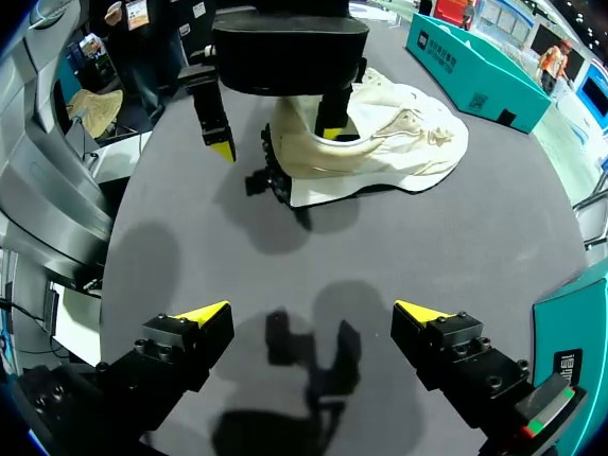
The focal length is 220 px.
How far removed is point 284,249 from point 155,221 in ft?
0.59

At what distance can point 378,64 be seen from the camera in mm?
412

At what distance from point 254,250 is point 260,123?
0.666ft

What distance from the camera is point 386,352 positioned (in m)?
0.19

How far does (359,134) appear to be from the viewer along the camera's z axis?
200 mm

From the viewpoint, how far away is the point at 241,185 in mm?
270

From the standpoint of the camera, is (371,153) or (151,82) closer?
(371,153)

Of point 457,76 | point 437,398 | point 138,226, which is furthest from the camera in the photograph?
point 457,76

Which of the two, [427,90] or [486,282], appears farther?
[427,90]

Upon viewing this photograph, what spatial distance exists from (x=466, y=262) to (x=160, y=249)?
14.76 inches

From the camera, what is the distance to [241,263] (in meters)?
0.23

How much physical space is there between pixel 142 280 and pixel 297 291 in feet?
0.63

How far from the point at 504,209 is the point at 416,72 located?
0.39m

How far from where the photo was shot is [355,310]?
20.8cm

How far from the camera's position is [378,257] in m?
0.23

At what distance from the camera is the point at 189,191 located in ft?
0.88

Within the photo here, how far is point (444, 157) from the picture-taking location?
0.23 meters

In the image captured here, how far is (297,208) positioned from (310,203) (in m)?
0.02

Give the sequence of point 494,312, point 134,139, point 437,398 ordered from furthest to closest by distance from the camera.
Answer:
point 134,139 → point 494,312 → point 437,398

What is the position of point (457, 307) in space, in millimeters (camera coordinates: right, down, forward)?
(173, 91, 200)

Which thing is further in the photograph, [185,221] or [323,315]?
[185,221]

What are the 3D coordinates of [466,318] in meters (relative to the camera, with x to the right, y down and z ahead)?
(0.061, 0.035, 0.064)

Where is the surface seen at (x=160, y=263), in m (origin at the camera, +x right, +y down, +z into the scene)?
(-0.173, 0.043, 0.229)
